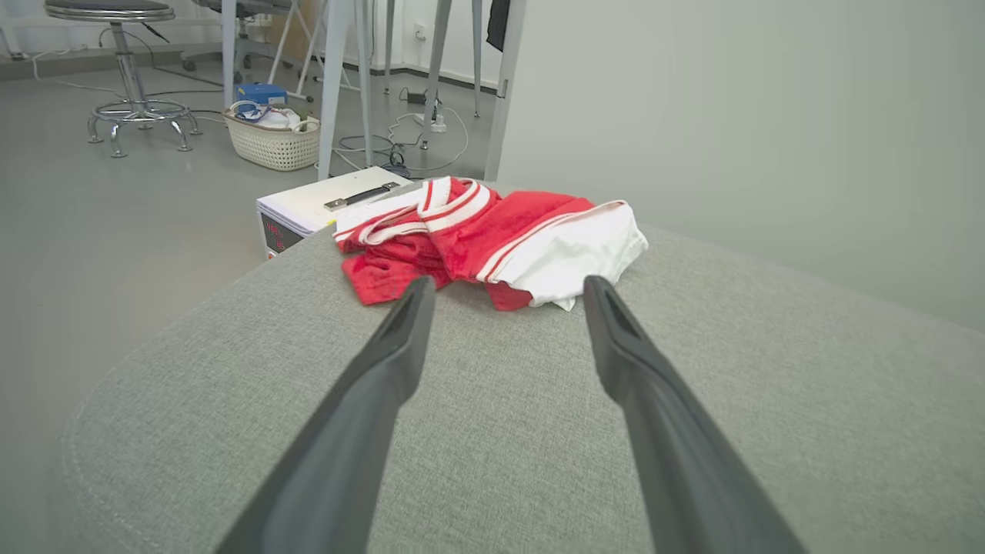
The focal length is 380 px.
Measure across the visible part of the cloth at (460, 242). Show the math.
Actual span ≈ 28.3 cm
Endpoints: (335, 237), (642, 251)
Span in the image = √((642 − 335)² + (251 − 237)²) = 307 px
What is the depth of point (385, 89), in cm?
248.5
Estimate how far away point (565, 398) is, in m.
0.241
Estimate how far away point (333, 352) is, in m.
0.251
